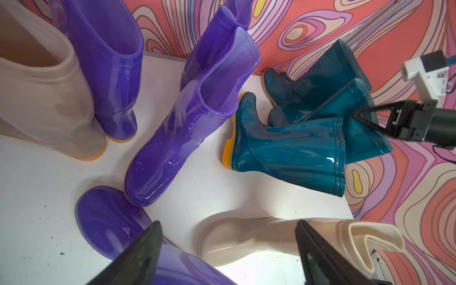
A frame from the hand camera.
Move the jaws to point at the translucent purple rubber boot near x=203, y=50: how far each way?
left: 1.9 inches / up: 3.7 inches
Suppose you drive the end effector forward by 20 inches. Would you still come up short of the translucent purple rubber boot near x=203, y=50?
no
